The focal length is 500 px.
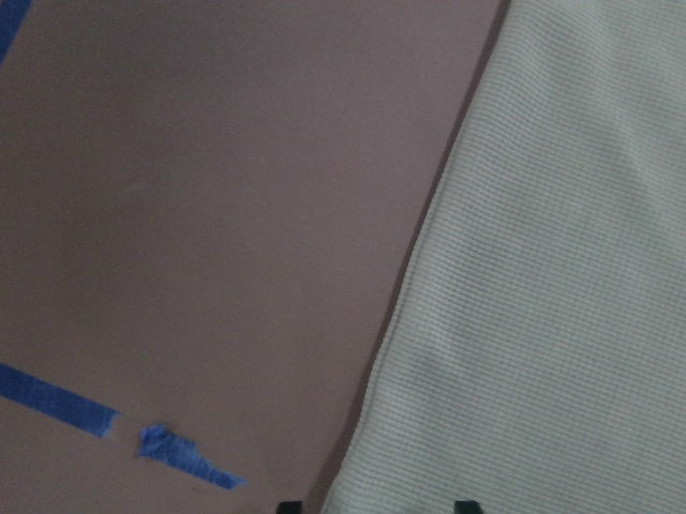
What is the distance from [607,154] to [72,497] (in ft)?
0.71

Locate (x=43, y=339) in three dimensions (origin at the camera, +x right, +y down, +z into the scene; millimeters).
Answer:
(-101, 27, 167)

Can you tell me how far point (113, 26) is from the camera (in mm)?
175

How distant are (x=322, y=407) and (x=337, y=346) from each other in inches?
0.83

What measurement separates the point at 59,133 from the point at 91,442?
0.11 m

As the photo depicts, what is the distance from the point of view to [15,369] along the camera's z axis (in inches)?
6.54

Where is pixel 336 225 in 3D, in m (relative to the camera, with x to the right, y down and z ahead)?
(-0.003, -0.012, 0.172)

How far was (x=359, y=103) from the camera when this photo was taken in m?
0.18

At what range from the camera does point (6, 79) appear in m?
0.17

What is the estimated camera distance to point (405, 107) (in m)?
0.18

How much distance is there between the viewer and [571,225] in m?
0.17

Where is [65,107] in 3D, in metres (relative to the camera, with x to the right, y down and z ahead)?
(-0.096, -0.053, 0.173)

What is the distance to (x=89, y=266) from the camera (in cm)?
16.9

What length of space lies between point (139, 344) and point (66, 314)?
0.087 ft

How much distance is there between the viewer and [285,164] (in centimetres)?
17.3

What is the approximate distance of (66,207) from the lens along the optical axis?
170mm

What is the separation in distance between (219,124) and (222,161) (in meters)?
0.01

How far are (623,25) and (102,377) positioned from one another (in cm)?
22.1
